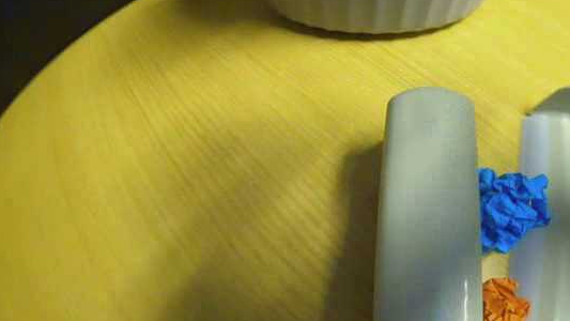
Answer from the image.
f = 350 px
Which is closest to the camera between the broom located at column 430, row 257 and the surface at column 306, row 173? The broom located at column 430, row 257.
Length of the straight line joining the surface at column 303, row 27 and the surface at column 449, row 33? About 107 millimeters.
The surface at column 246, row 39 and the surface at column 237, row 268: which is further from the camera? The surface at column 246, row 39.
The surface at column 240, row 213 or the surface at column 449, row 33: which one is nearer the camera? The surface at column 240, row 213.
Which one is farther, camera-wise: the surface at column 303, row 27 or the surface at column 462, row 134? The surface at column 303, row 27.
